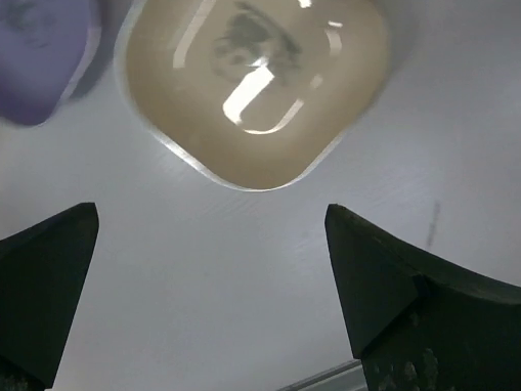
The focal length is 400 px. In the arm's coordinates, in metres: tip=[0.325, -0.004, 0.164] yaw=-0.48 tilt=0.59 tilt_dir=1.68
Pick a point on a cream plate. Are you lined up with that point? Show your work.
Cream plate: at (255, 53)
Going straight down, the gripper lands at: (290, 118)
Error right in the image: about -0.026 m
Error up in the image: about 0.041 m
Image right, in the arm's axes = (cos(yaw), sin(yaw)) = (cos(-0.48), sin(-0.48)) = (0.887, -0.462)
Image up, in the arm's axes = (-sin(yaw), cos(yaw)) = (0.462, 0.887)
Move = error right * image right + error up * image up = -0.026 * (0.887, -0.462) + 0.041 * (0.462, 0.887) = (-0.004, 0.048) m
New position = tip + move = (0.325, -0.004) + (-0.004, 0.048) = (0.321, 0.044) m
Length of the move = sqrt((-0.004)^2 + 0.048^2) = 0.048 m
Lined up (within 0.02 m)? 0.048 >= 0.02, so no
